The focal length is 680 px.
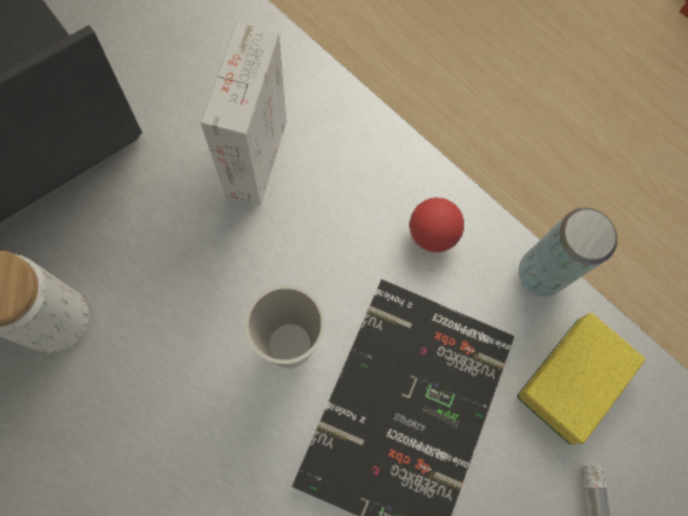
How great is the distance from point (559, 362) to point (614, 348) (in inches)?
2.33

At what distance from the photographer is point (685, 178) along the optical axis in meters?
1.692

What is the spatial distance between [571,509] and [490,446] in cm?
9.6

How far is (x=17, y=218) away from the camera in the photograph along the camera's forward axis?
2.309ft

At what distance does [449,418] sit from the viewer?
2.140 ft

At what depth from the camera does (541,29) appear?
179.6cm

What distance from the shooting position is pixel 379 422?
25.54 inches

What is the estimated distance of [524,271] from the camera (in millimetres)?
685

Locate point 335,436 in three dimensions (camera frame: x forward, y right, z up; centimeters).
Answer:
(64.4, -0.8, -16.8)

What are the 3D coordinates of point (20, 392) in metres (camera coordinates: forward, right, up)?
(0.658, -0.300, -0.125)

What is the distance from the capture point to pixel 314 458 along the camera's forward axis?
0.638m

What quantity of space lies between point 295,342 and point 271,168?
186mm

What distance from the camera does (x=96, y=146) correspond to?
0.683 m

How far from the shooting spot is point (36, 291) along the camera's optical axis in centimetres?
55.5

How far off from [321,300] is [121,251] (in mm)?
205

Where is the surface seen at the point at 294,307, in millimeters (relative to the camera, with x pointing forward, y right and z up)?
(626, -45, -45)
